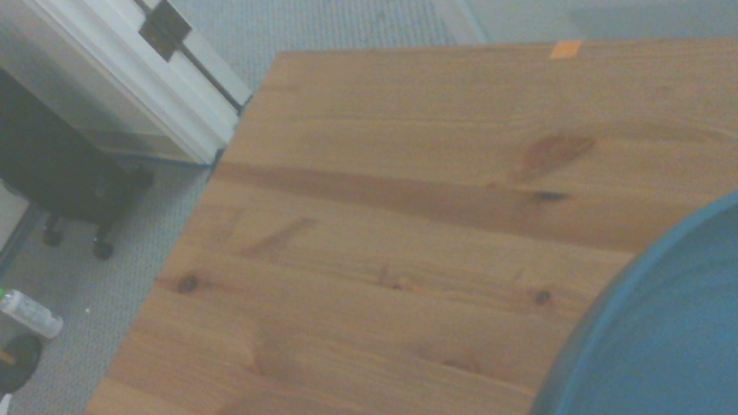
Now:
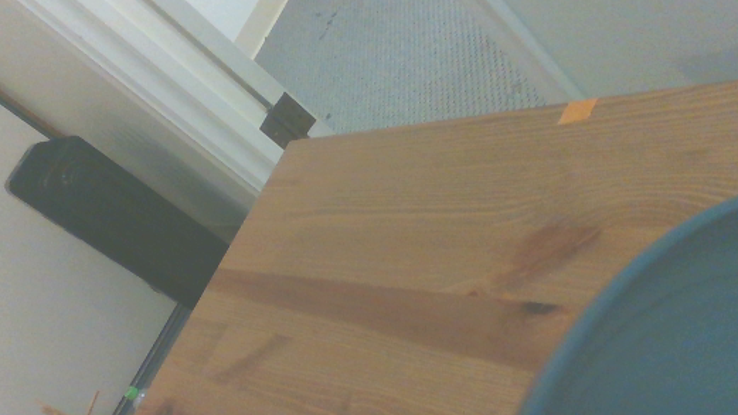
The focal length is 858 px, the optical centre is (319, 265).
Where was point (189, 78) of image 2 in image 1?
out of view
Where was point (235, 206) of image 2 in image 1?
[101, 108]
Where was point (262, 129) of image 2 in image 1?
[141, 33]
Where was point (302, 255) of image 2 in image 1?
[314, 153]
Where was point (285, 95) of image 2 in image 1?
[163, 0]
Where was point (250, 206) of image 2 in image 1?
[119, 108]
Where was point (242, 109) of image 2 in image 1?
[122, 11]
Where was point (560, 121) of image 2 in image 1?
[551, 56]
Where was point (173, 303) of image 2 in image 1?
[26, 204]
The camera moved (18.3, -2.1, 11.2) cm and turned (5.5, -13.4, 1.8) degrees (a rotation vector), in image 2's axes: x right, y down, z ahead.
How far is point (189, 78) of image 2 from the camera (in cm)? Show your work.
Same point in image 1: out of view, so can't triangulate
Estimated depth ≈ 180.5 cm
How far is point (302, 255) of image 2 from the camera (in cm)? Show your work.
Same point in image 1: (314, 153)
Lens distortion: small
With the camera's turn undone = (314, 153) rotated by (-5.5, 13.4, -1.8) degrees = (515, 232)
Shift in x = 515 - 302 = 213 px
Pixels from centre = 515 - 319 = 196 px
Depth = (focal length * move right - pixels from centre * move ahead) / shift = (858 * 18.3 - 196 * 11.2) / 213 = (15701.4 - 2195.2) / 213 = 13506.2 / 213 = 63.4 cm
